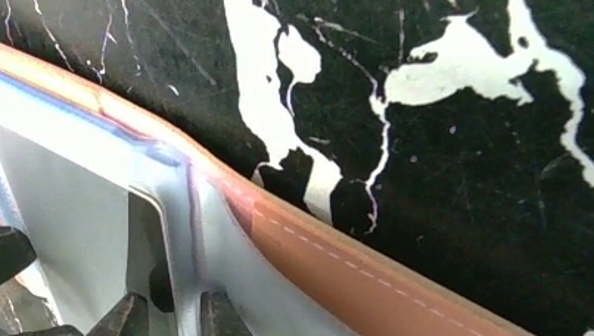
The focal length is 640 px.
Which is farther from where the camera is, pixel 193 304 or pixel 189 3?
pixel 193 304

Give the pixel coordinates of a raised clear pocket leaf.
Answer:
(167, 202)

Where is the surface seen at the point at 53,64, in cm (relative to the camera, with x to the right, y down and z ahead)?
(-5.4, -2.3, 13.9)

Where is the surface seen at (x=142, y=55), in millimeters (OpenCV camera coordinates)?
(-29, -21, 119)

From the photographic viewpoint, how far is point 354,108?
0.097 m

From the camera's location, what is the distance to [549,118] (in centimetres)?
8.2

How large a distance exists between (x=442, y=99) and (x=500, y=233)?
2.1 centimetres

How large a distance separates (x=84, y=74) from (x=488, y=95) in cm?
8.5

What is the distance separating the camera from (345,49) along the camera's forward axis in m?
0.093

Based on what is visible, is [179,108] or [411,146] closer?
[411,146]

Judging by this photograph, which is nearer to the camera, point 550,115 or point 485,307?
point 550,115

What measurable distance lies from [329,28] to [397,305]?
0.148ft

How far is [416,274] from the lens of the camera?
0.103 meters

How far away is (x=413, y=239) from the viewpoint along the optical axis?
0.341ft

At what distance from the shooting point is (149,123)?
0.123m

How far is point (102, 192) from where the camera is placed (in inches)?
5.49

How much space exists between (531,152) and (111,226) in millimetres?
95

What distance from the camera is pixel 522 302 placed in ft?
0.322
